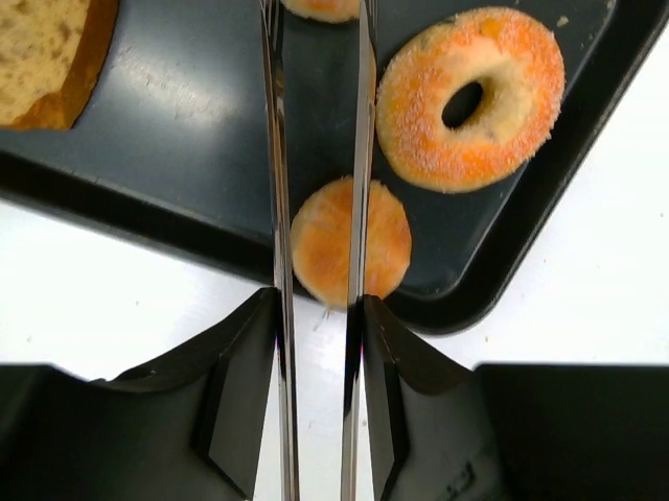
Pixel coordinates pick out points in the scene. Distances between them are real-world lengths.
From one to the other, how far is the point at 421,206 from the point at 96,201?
176mm

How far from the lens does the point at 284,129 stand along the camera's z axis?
0.705ft

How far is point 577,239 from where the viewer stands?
0.273 meters

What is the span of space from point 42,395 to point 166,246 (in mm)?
182

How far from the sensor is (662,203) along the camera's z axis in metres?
0.273

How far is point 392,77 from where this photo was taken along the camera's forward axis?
0.193m

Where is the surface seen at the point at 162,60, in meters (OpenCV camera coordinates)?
(-0.083, -0.094, 0.196)

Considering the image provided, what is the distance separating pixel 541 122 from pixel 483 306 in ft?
0.364

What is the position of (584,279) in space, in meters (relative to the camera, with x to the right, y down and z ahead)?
(0.176, 0.017, 0.286)

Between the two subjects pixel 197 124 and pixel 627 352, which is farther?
pixel 627 352

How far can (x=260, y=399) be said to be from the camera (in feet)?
0.371

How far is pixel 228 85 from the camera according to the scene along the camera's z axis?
0.204m

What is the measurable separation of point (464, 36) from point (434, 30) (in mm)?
14

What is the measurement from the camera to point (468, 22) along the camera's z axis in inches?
7.25

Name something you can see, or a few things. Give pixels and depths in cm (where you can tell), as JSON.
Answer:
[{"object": "small round bun", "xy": [320, 245], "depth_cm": 20.0}, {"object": "sugared ring", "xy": [415, 115]}, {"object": "tan slice", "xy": [42, 52], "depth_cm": 16.7}]

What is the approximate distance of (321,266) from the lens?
0.664ft

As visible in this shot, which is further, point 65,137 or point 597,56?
point 597,56

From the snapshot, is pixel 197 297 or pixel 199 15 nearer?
pixel 199 15
